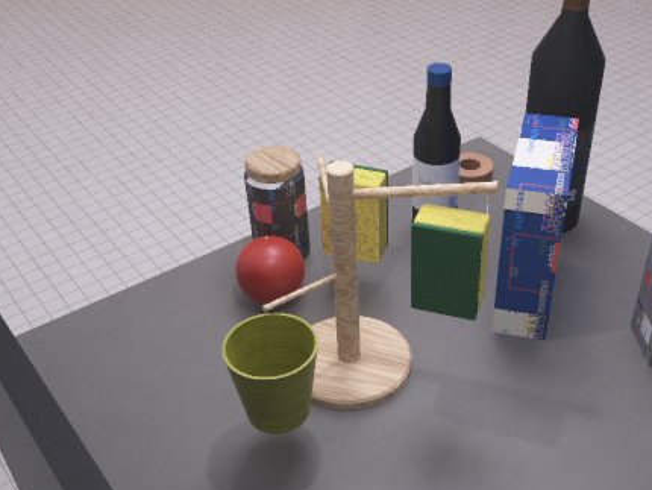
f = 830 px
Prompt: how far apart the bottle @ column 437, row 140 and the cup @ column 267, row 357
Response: 0.368m

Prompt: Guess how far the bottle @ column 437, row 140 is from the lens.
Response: 1.026m

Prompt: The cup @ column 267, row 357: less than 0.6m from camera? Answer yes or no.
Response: No

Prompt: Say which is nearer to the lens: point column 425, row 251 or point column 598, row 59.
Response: Point column 425, row 251

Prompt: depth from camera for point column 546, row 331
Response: 0.935m

